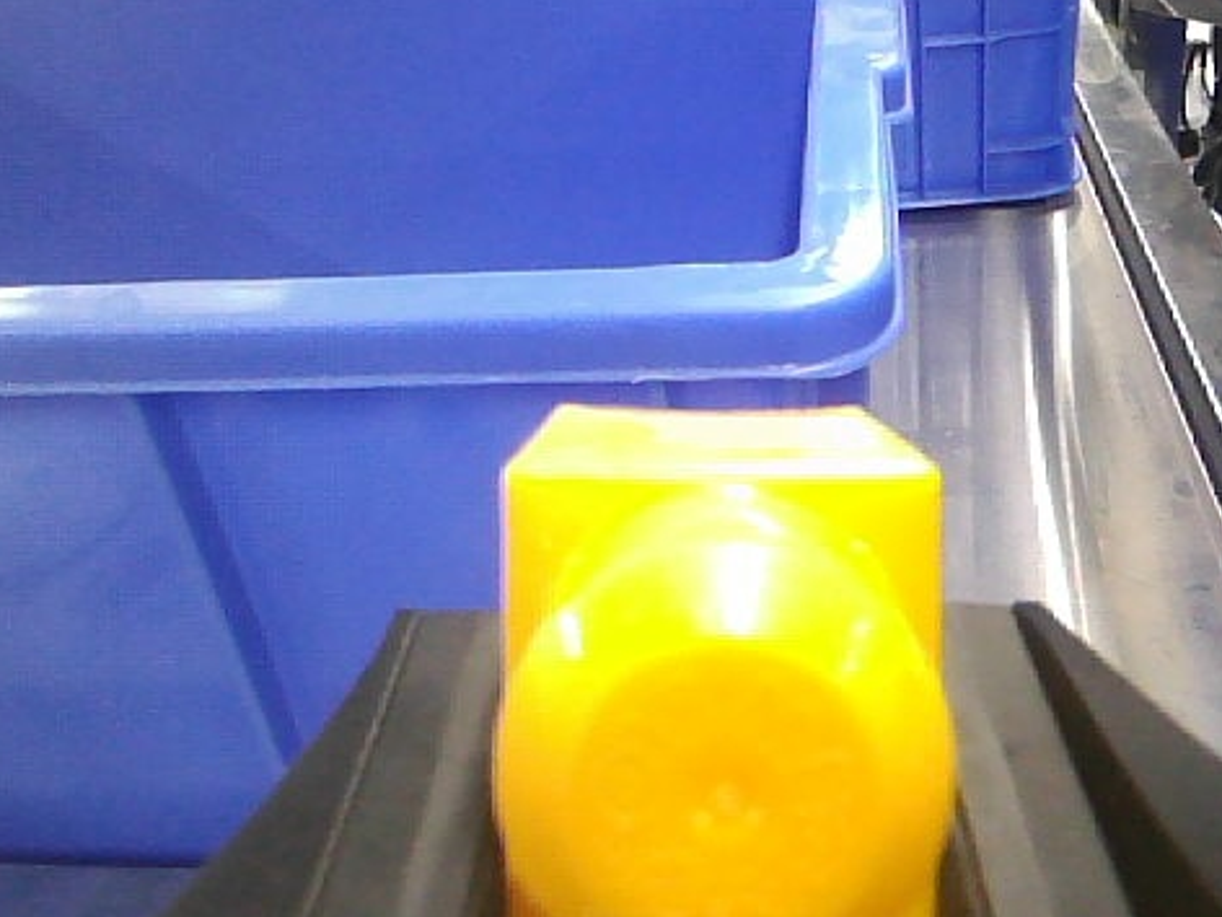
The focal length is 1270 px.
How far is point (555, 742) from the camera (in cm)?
7.6
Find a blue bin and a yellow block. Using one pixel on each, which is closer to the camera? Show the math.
Blue bin: at (278, 208), depth ≈ 59.0 cm
Yellow block: at (726, 762), depth ≈ 7.4 cm
Depths: 7.4 < 59.0
Closer: yellow block
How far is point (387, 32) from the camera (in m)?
0.546
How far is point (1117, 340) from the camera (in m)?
0.516
